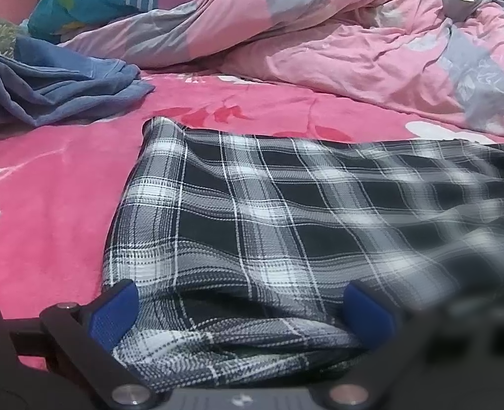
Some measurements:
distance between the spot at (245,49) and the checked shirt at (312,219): 60.3 centimetres.
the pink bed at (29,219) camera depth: 19.5 centimetres.
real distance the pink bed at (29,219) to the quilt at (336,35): 70.9 centimetres.
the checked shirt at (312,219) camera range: 22.1 centimetres.
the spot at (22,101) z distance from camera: 33.8 centimetres.
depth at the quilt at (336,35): 71.3 centimetres.
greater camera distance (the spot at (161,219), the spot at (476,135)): The spot at (476,135).
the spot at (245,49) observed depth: 72.4 centimetres.
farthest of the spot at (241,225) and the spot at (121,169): The spot at (121,169).
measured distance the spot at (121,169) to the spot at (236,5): 52.2 centimetres.
